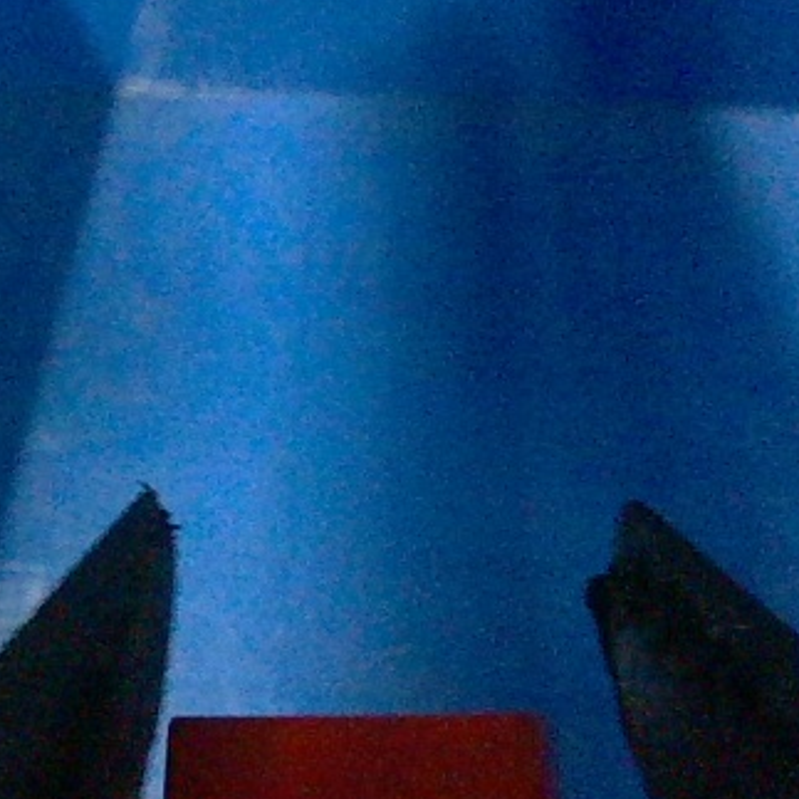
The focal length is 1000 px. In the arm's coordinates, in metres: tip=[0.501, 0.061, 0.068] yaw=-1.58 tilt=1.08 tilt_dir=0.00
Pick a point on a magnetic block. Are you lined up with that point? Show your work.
Magnetic block: pixel (364, 792)
Going straight down, the gripper lands at: (342, 752)
Error right in the image ≈ -0.004 m
Error up in the image ≈ -0.025 m
Image right, in the arm's axes = (cos(yaw), sin(yaw)) = (cos(-1.58), sin(-1.58)) = (-0.009, -1.000)
Image up, in the arm's axes = (-sin(yaw), cos(yaw)) = (1.000, -0.009)
Move = error right × image right + error up × image up = -0.004 × (-0.009, -1.000) + (-0.025) × (1.000, -0.009) = (-0.025, 0.004) m
New position = tip + move = (0.501, 0.061) + (-0.025, 0.004) = (0.476, 0.065) m
Distance to move = √((-0.025)² + 0.004²) = 0.025 m
Lined up (within 0.02 m)? 0.025 ≥ 0.02, so no
